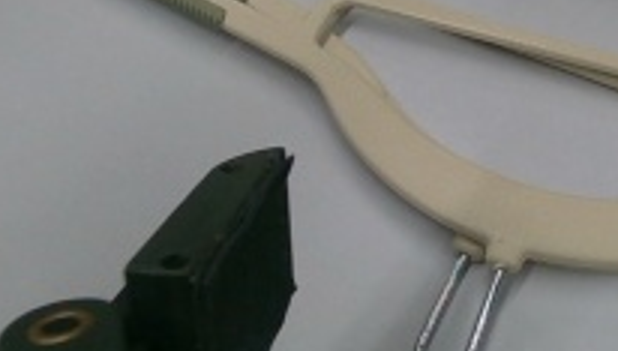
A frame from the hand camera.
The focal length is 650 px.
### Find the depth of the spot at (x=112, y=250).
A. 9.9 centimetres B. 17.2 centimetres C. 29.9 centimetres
B

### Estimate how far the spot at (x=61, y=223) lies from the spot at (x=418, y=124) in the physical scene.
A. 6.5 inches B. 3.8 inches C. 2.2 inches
B

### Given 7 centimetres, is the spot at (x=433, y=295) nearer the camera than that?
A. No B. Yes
A

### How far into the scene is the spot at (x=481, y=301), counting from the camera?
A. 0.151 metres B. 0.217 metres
A

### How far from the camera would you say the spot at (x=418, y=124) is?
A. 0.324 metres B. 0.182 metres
B

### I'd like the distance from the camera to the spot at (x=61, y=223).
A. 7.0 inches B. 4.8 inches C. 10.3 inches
A

